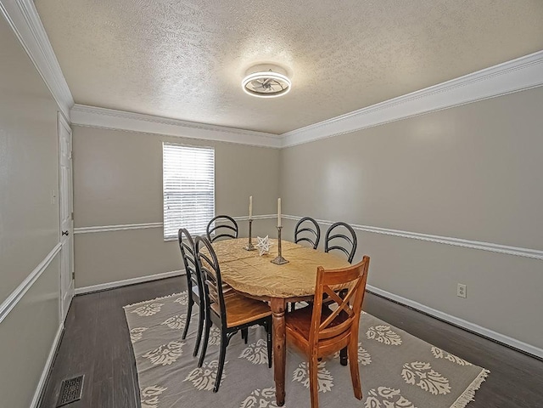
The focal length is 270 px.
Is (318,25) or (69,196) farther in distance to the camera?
(69,196)

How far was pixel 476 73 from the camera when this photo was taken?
2506mm

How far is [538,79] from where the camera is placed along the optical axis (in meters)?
2.22

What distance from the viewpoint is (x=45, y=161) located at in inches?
81.6

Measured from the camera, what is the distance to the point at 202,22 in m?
1.74

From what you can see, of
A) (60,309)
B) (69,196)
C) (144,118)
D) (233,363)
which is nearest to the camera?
(233,363)

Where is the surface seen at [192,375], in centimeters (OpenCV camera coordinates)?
(-58, 126, 201)

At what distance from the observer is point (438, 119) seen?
9.55 ft

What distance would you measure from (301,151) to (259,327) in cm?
309

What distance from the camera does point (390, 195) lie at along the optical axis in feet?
11.2

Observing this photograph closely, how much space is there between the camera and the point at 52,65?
2221 millimetres

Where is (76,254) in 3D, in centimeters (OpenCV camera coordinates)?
(-250, 65, 350)

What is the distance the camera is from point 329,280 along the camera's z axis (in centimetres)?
152

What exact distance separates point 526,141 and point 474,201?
2.06 ft

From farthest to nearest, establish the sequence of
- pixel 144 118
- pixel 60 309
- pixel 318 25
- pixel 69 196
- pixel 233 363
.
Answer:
pixel 144 118, pixel 69 196, pixel 60 309, pixel 233 363, pixel 318 25

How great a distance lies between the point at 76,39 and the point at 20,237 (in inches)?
56.8

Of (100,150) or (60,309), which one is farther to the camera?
(100,150)

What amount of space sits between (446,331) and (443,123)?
2101 mm

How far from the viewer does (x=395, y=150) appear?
11.0ft

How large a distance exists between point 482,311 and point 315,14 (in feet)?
9.65

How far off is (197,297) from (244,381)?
75cm

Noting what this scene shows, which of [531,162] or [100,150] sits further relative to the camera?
[100,150]

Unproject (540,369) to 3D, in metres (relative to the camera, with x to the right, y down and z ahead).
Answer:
(2.07, 1.27, 2.09)
